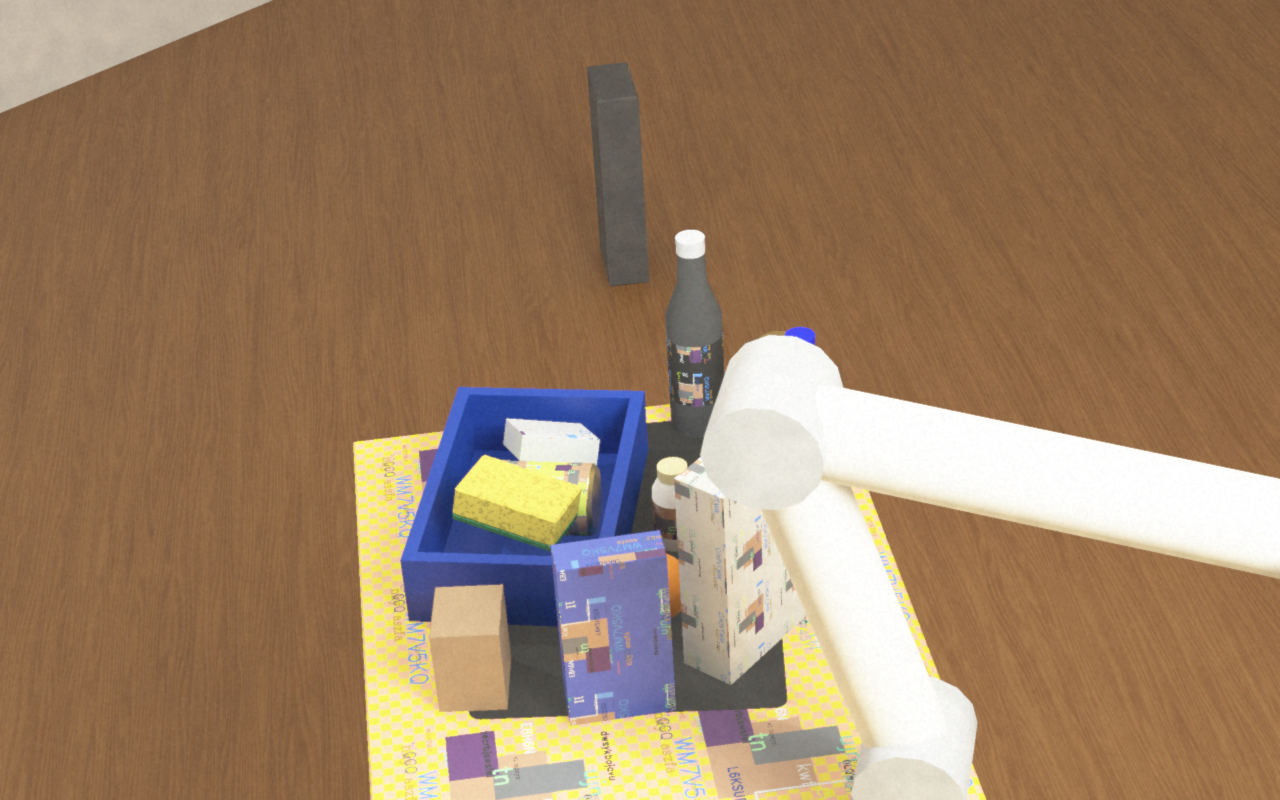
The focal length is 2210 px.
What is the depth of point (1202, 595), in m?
3.54
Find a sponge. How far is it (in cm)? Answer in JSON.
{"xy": [516, 503], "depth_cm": 213.2}
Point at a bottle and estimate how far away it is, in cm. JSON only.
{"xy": [693, 340], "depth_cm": 231.9}
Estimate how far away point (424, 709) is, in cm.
204.5
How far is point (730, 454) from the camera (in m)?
1.60
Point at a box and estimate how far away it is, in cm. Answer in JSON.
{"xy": [614, 627], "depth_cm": 195.9}
